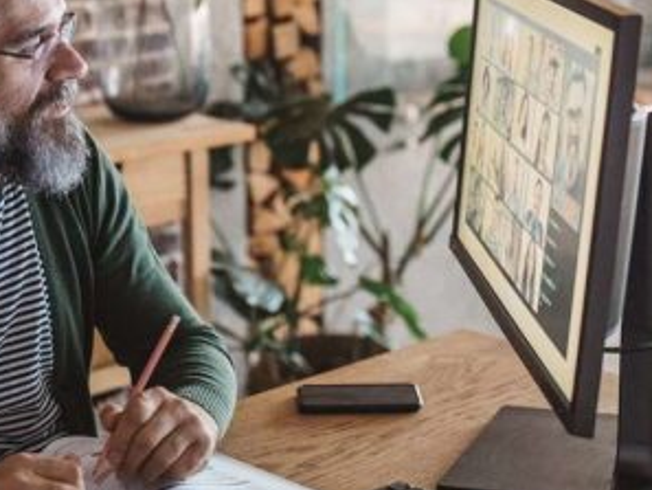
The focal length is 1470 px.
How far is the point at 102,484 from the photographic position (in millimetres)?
1521

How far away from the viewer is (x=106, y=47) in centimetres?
354

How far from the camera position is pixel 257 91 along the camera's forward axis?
3.91m

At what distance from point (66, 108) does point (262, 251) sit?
2.34 meters

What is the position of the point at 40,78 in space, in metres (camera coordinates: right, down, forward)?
(-0.35, -0.21, 1.79)

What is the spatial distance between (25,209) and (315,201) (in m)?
1.77

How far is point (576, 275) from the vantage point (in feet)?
4.33

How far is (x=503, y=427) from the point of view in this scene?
1.69m

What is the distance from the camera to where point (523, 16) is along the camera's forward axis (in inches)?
59.3

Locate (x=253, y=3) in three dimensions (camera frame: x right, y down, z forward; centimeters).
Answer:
(-20, -66, 402)

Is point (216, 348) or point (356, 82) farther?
point (356, 82)

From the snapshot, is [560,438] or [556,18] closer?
[556,18]

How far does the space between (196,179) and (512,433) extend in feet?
5.58

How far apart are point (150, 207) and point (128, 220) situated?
126cm

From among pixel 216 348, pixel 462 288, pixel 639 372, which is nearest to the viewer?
pixel 639 372

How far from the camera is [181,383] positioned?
176 centimetres

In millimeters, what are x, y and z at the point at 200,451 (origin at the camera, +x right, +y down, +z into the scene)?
(-130, 213, 1524)

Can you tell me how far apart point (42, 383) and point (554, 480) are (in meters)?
0.66

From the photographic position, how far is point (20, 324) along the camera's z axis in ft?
5.88

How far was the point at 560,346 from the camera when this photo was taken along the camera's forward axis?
1377 mm

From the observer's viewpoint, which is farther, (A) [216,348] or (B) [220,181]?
(B) [220,181]

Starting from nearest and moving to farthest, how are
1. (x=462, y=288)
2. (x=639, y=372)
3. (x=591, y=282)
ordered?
(x=591, y=282), (x=639, y=372), (x=462, y=288)

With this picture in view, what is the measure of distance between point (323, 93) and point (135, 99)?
64cm
